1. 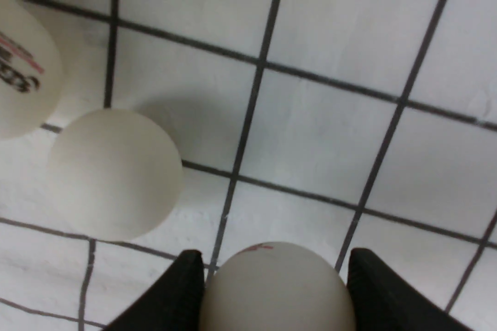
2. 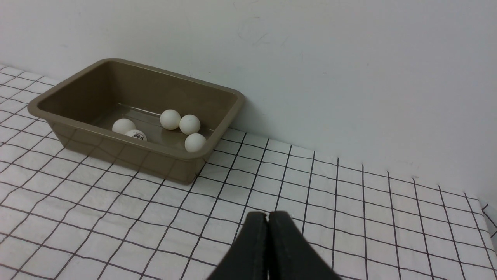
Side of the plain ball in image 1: left.
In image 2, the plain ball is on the left.
